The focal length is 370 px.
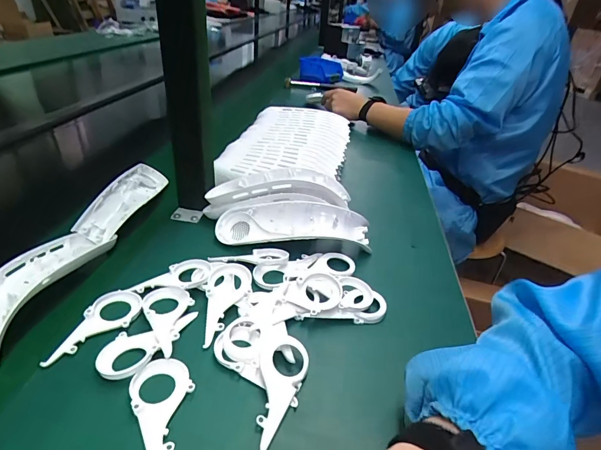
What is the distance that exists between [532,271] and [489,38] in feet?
3.030

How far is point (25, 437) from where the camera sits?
0.269 meters

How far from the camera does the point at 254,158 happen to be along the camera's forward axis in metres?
0.589

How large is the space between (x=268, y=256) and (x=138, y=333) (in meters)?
0.173

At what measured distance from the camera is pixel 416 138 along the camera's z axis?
0.853 meters

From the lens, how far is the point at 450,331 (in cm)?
51.5

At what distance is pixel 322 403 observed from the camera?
1.009 ft

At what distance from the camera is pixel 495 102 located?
0.784 metres

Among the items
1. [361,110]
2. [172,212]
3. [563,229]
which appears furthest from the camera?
[563,229]

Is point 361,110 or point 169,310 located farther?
point 361,110

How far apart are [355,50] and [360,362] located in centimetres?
208.7

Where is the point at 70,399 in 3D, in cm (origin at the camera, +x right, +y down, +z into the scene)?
(-17.9, 13.6, 29.0)

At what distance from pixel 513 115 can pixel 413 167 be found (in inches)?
11.48

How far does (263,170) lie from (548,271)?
4.163 ft

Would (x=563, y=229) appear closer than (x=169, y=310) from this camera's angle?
No

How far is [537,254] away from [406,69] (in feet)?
3.363

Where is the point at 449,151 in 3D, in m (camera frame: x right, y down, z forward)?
(0.353, -0.175, 0.878)

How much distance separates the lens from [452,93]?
0.836m

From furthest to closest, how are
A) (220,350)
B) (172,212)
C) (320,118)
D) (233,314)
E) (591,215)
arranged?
(591,215) > (320,118) > (172,212) > (233,314) > (220,350)

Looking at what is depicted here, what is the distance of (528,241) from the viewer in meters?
1.208

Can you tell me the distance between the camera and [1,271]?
355 millimetres

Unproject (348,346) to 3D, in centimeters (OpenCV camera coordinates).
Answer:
(4.7, 11.8, 36.2)

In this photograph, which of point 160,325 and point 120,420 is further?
point 160,325
